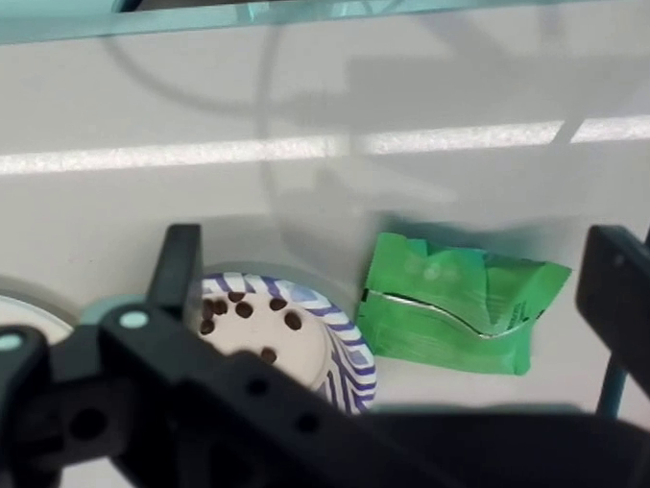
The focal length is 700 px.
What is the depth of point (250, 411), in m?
0.09
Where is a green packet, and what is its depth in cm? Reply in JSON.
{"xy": [456, 302], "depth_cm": 36.6}
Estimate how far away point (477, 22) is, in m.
0.32
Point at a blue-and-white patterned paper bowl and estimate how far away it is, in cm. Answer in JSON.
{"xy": [346, 386], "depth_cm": 38.9}
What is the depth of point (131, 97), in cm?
34.1
